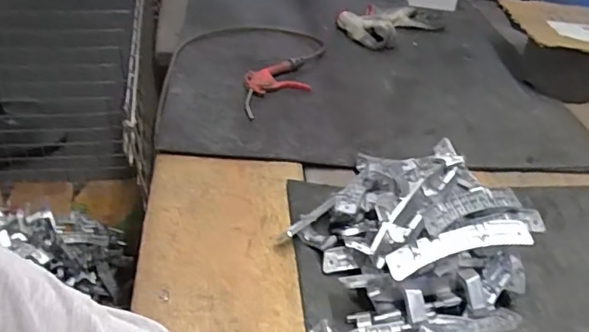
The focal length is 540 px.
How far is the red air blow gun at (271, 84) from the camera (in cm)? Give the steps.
Edges: (246, 115), (308, 84)
Physical span ≈ 13.0 cm
Span in pixels = √((308 − 246)² + (115 − 84)²) = 69 px
Depth = focal length × physical span / span in pixels = 540 × 13.0 / 69 = 101.7 cm
